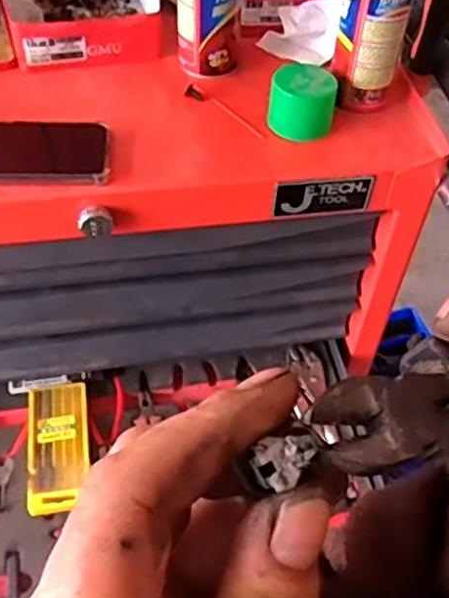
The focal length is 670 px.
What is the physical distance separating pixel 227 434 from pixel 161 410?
0.714 meters

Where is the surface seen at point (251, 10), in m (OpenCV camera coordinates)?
(0.031, -0.323, 0.747)

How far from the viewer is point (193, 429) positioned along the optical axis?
143 millimetres

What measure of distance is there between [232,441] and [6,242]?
51.7 centimetres

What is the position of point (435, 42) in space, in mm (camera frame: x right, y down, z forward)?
(223, -272, 696)

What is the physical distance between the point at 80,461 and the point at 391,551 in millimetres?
652

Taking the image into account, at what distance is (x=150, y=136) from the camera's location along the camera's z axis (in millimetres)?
640

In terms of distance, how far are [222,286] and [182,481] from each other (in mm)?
617

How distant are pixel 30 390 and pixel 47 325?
14.4 centimetres

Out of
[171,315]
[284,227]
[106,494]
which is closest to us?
[106,494]

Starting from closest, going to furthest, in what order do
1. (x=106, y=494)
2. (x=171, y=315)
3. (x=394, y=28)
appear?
1. (x=106, y=494)
2. (x=394, y=28)
3. (x=171, y=315)

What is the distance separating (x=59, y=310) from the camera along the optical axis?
714 millimetres

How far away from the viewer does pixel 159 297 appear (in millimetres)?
733

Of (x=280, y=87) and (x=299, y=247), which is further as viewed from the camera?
(x=299, y=247)

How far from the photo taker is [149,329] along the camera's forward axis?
0.789 meters

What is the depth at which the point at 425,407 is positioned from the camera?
165 millimetres

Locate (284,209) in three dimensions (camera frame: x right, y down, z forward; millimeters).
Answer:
(58, -87, 649)

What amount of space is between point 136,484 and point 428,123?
61.9 centimetres

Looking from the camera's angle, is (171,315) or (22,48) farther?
(171,315)

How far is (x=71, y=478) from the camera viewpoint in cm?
77.2

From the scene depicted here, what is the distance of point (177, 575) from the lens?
168 mm

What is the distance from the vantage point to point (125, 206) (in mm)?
618

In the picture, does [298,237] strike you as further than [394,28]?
Yes
